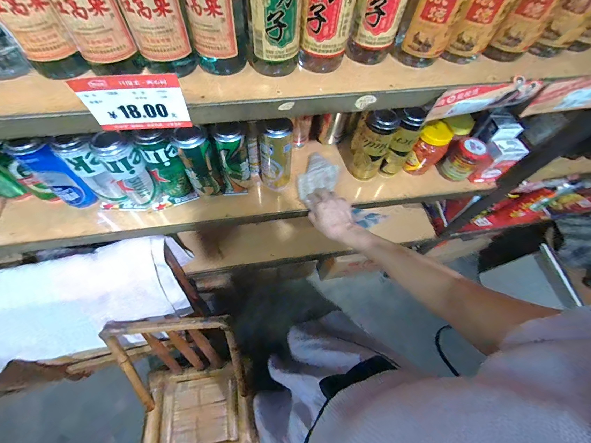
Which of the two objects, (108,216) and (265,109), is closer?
(265,109)

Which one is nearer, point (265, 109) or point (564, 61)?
point (265, 109)

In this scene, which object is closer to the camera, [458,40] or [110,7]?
[110,7]

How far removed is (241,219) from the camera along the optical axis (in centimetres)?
58.0

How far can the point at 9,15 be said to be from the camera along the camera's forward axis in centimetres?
25.5

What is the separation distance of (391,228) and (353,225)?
58.2 cm

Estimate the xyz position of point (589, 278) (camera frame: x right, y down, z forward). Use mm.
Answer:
(1136, 221, 1011)

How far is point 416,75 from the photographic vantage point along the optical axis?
38.6 cm

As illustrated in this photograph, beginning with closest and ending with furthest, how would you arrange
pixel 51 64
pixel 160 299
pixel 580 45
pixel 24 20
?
1. pixel 24 20
2. pixel 51 64
3. pixel 580 45
4. pixel 160 299

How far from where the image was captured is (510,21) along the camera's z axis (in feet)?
1.140

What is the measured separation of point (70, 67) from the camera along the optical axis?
31.9 cm

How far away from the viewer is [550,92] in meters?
0.397

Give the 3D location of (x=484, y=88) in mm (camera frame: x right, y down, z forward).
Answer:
(261, -185, 361)

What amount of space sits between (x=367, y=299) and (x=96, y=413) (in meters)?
1.255

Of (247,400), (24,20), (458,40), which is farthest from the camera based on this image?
(247,400)

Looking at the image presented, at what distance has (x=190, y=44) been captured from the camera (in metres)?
0.313

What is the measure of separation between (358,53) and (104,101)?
330 mm

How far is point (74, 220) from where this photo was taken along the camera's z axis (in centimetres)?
54.8

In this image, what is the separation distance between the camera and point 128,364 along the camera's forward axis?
0.781 metres

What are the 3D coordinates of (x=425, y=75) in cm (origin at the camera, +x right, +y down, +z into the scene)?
(19.2, -21.6, 38.6)

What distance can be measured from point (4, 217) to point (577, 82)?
3.398 feet

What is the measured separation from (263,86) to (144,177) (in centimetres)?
32.3

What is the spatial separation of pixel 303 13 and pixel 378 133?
282 mm
